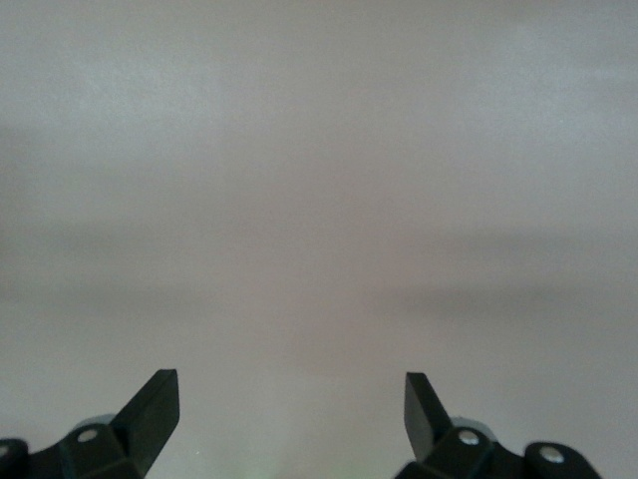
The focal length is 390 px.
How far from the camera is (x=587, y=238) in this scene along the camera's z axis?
51.5 centimetres

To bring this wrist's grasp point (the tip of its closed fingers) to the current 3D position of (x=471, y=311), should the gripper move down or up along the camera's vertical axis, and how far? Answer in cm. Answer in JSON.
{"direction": "down", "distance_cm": 4.0}

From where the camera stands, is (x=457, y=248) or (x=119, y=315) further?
(x=119, y=315)

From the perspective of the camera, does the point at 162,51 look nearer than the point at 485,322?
Yes

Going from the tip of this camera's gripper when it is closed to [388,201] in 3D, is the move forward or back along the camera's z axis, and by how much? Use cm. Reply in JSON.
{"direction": "forward", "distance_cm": 34.8}

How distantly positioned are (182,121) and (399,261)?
341 mm

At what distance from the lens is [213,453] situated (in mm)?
608

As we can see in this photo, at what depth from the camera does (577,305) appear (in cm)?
53.6

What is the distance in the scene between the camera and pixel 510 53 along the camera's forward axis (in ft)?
1.535

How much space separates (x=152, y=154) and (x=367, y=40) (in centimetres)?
31.1

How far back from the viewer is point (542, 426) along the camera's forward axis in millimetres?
580

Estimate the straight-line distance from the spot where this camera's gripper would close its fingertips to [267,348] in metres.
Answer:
0.418

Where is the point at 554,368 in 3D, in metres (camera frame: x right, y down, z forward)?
(0.341, 0.186, 0.559)

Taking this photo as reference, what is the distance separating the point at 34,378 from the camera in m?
0.587

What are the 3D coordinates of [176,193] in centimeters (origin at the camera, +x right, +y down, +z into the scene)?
(-19.4, -6.4, 51.8)

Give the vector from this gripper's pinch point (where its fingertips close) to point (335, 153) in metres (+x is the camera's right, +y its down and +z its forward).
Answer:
(0.029, -0.174, 0.337)

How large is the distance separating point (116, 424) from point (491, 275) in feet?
1.677

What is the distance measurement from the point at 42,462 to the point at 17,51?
22.67 inches

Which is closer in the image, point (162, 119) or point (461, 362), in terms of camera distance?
point (162, 119)

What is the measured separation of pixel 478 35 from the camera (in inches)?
18.28

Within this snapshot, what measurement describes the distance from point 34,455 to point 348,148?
1.466 ft

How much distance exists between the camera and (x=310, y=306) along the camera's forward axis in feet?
1.798

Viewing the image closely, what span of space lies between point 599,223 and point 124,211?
25.27 inches

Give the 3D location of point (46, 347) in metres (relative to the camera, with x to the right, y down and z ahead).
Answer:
(-0.414, 0.161, 0.575)

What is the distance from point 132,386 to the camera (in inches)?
23.05
